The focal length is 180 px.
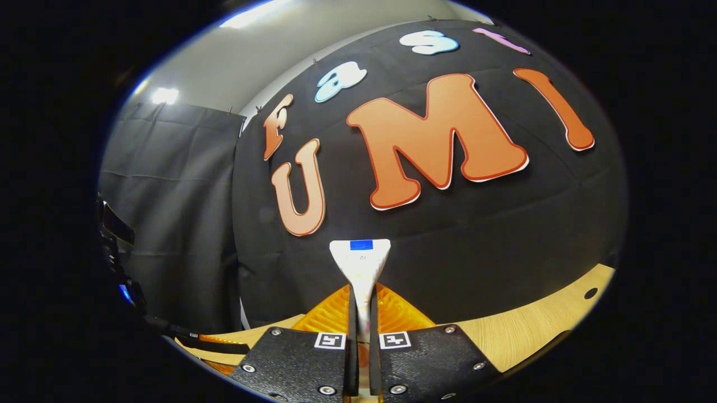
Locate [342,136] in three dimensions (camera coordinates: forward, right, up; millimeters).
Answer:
(461, -51, 221)

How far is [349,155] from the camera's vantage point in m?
0.448

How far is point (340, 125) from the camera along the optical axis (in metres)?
0.467

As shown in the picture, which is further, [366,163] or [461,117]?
[366,163]

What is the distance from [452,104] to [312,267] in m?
0.646

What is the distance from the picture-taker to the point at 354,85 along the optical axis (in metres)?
0.445

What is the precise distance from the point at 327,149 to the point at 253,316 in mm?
904

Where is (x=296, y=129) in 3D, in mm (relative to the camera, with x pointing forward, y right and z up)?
(596, -250, 337)

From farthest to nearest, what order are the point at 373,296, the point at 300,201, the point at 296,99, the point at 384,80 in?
the point at 296,99 → the point at 300,201 → the point at 384,80 → the point at 373,296

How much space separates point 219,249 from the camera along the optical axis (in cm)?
60.0

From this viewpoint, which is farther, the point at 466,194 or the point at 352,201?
the point at 352,201

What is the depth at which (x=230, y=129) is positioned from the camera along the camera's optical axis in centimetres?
81.3

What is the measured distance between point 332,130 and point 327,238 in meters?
0.361

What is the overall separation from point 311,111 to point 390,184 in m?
0.451

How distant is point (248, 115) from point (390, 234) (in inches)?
55.72

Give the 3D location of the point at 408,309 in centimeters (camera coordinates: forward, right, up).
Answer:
(9.3, 3.0, -7.4)

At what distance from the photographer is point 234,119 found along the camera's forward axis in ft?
2.757

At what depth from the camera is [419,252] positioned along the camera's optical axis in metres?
0.361

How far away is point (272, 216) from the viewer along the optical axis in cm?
66.9

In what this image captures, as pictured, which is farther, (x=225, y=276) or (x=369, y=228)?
(x=225, y=276)

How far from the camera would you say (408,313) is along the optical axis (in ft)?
0.290

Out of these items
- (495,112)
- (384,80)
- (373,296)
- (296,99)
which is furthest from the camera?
(296,99)

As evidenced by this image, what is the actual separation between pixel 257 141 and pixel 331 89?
51.5 cm
